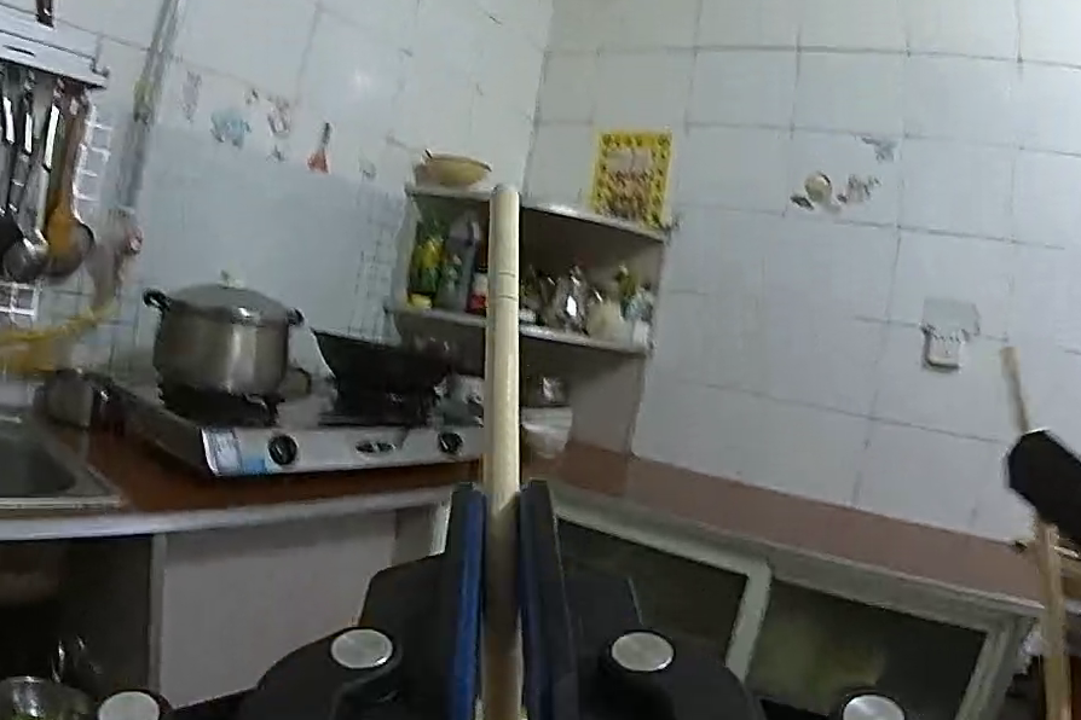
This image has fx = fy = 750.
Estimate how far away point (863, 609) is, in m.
1.23
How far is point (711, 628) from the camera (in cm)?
136.6
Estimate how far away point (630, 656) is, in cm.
7.8
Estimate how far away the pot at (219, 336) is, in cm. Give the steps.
Actual size: about 17.7 cm
Edge pixels: (210, 390), (227, 285)
Size in the image = sqrt((227 - 210)^2 + (390 - 285)^2) = 106 px
Depth = focal length * actual size / size in the image = 750 * 17.7 / 106 = 125.2 cm
